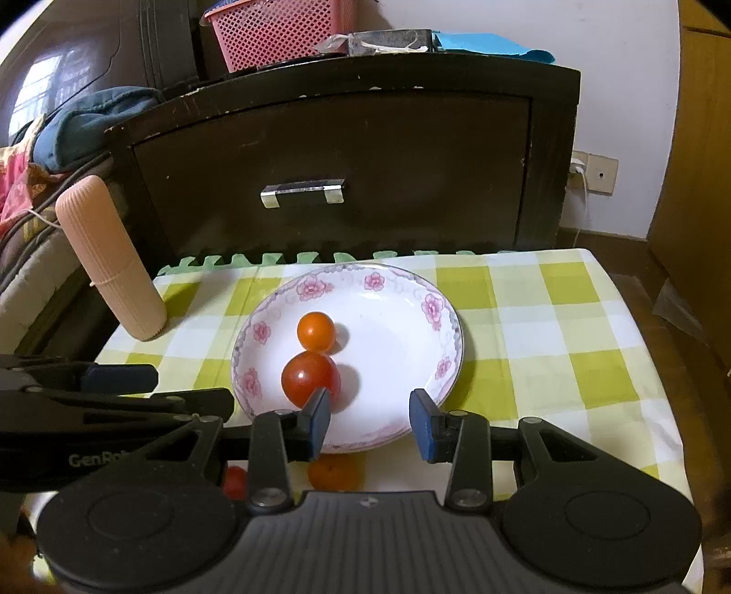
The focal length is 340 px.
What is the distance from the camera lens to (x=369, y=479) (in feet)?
0.708

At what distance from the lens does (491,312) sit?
303mm

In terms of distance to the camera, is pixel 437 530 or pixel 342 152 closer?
pixel 437 530

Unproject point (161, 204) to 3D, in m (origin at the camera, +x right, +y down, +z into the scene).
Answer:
(-0.279, -0.151, 0.378)

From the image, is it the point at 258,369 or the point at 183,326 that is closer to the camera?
the point at 258,369

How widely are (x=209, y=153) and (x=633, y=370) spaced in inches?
18.96

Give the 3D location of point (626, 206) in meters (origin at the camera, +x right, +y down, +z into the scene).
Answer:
(0.640, -0.276, 0.636)

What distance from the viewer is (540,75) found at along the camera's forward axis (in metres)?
0.216

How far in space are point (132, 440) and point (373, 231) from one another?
32.7cm

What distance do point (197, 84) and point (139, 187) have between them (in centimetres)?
27.8

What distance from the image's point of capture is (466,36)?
13.70 inches

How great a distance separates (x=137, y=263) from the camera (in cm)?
28.7

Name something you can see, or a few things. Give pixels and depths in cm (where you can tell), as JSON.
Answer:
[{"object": "small orange", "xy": [315, 331], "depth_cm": 27.8}, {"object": "red tomato", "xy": [310, 379]}, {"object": "flowered plate", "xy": [410, 292], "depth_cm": 30.2}]

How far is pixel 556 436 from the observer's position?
7.8 cm

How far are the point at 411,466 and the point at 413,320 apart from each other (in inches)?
4.99

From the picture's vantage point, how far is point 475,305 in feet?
1.022

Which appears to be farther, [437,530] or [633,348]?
[633,348]

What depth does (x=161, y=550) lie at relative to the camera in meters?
0.036
